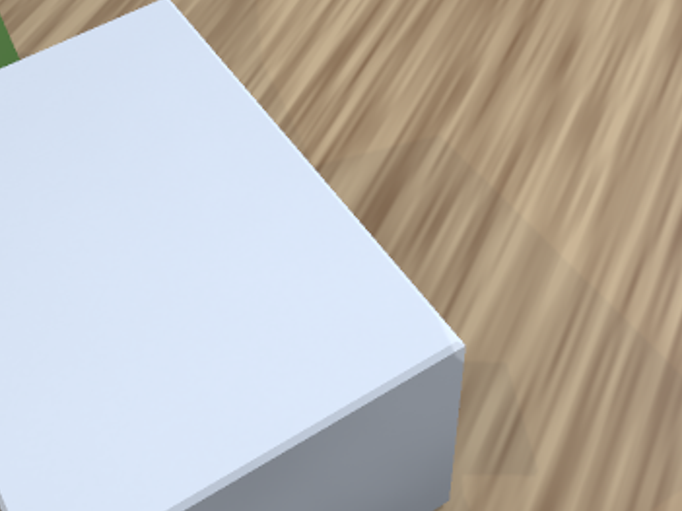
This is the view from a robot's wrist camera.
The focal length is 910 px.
**Question:** Is it pixel (210, 148) or pixel (370, 418) that's farther from the camera?
**Answer:** pixel (210, 148)

**Question:** Which is further into the scene, the box @ (158, 325) or pixel (663, 434)?
**Answer:** pixel (663, 434)

**Question:** Has pixel (506, 8) got more than 0.1 meters of space between it and the camera?
**Answer:** yes

**Question:** Find the distance between pixel (663, 434) and the box @ (158, 325).
**Answer:** 0.095 meters

**Question:** depth of pixel (290, 61)
**Answer:** 0.230 meters

**Question:** What's the as-the-crow-flies distance from pixel (290, 61) to pixel (506, 8)?
**Answer:** 0.057 meters

**Question:** Distance from camera to pixel (442, 166): does it exceed 0.1 meters?
**Answer:** yes

**Question:** depth of pixel (502, 51)
**Answer:** 0.227 meters

